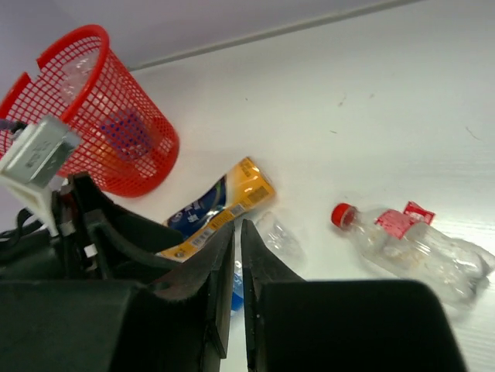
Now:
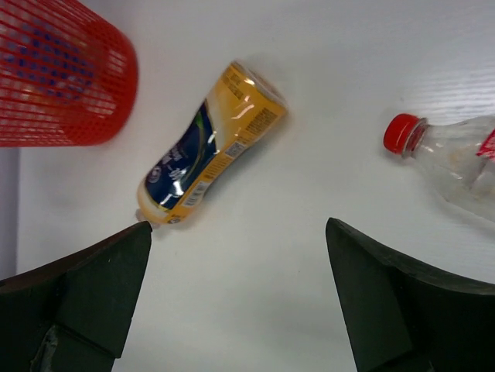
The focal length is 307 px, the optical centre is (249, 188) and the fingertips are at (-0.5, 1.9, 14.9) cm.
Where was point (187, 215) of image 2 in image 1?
[190, 252]
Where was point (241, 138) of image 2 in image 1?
[243, 202]
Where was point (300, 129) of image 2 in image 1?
[281, 206]
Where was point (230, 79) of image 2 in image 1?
[244, 165]
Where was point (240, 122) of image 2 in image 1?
[245, 191]
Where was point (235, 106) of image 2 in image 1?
[244, 181]
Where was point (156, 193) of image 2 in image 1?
[175, 229]
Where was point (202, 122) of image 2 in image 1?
[220, 187]
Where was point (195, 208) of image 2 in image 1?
[197, 248]
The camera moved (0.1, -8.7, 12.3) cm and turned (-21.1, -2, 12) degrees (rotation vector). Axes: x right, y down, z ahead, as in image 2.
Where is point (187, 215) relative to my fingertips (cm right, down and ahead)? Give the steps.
Same point in image 1: (190, 252)
Lens distortion: small
Without the rotation = (190, 252) rotated by (21.1, 2, -12) degrees = (204, 148)
Shift in y = 148 − 215 = -67 px
Pixels from centre = 148 − 188 = -40 px
Depth = (focal length × move down − pixels from centre × move ahead) / shift = (307 × (-8.7) − (-40) × 12.3) / (-67) = (-2670.9 − (-492)) / (-67) = -2178.9 / (-67) = 32.5 cm
Right of the camera = (x − centre x) × depth / focal length = (187 − 249) × 32.5 / 307 = -6.6 cm
Down from the camera = (y − centre y) × depth / focal length = (215 − 188) × 32.5 / 307 = 2.9 cm
From the fingertips = (right, down, depth) − fingertips = (-6.6, 2.9, 32.5) − (-0.5, 1.9, 14.9) = (-6.1, 1.0, 17.6) cm
If I closed now, would that point be between the fingertips? no
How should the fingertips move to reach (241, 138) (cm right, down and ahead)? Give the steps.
Same point in image 1: (243, 202)
Lens distortion: small
Without the rotation = (243, 202) rotated by (21.1, 2, -12) degrees = (245, 86)
Shift in y = 86 − 138 = -52 px
Pixels from centre = 86 − 188 = -102 px
Depth = (focal length × move down − pixels from centre × move ahead) / shift = (307 × (-8.7) − (-102) × 12.3) / (-52) = (-2670.9 − (-1254.6)) / (-52) = -1416.3 / (-52) = 27.2 cm
Right of the camera = (x − centre x) × depth / focal length = (241 − 249) × 27.2 / 307 = -0.7 cm
Down from the camera = (y − centre y) × depth / focal length = (138 − 188) × 27.2 / 307 = -4.4 cm
From the fingertips = (right, down, depth) − fingertips = (-0.7, -4.4, 27.2) − (-0.5, 1.9, 14.9) = (-0.2, -6.3, 12.3) cm
If I closed now, would that point be between the fingertips? no
